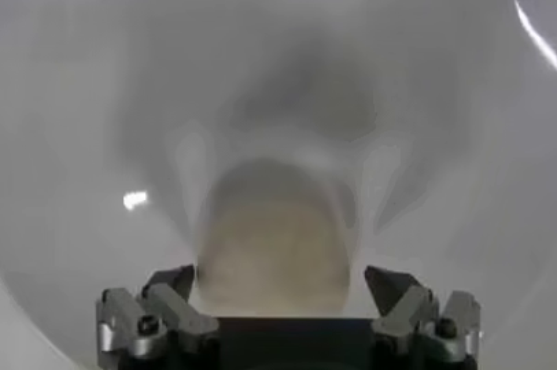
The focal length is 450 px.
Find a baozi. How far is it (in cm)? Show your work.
Position in the image: (272, 236)
Edges: (199, 258), (347, 258)
Apparent size = 347 − 199 = 148 px
Physical size ≈ 8.3 cm
Depth = focal length × physical size / apparent size = 450 × 8.3 / 148 = 25.2 cm
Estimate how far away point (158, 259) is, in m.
0.243
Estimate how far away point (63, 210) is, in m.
0.229
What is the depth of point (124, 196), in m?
0.236
